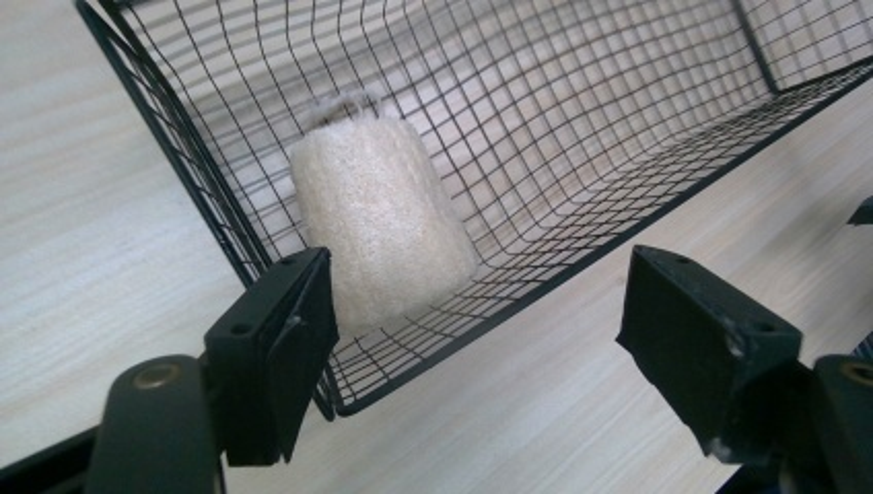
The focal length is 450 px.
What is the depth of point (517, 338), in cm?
24.8
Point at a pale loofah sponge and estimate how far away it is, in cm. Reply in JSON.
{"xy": [377, 210], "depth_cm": 16.6}
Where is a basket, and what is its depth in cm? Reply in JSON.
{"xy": [585, 108], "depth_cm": 27.2}
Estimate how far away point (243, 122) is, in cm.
21.1
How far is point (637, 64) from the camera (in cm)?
28.6
